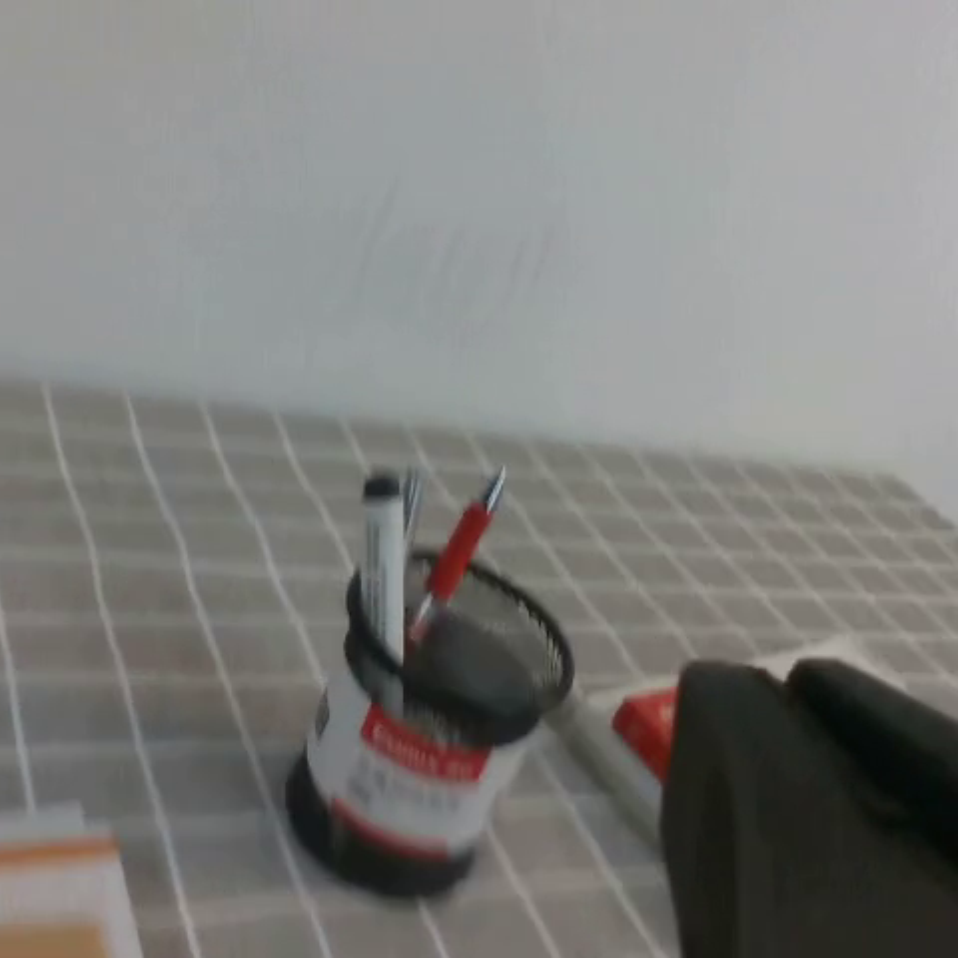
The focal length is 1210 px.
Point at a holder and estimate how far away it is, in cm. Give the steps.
Pixel: (430, 749)
Edges: (339, 874), (491, 571)
Size in the image = √((491 - 339)² + (874 - 571)²) = 339 px
True size ≈ 13.4 cm
Depth = focal length · true size / size in the image = 1210 · 13.4 / 339 = 47.8 cm
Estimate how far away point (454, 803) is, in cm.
45.6
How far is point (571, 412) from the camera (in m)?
0.897
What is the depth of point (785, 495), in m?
0.918
